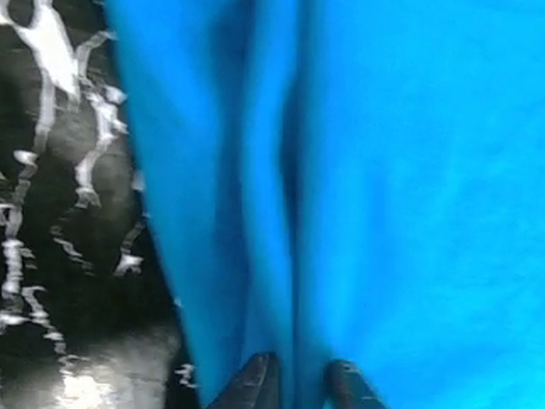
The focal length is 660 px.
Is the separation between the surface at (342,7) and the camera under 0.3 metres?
yes

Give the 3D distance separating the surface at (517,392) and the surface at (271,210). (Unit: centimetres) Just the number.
11.3

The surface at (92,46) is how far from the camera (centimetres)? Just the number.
13.9

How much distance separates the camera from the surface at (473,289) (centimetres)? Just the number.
18.8

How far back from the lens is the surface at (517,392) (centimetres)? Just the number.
20.1

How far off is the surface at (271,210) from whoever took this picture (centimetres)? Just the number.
14.3

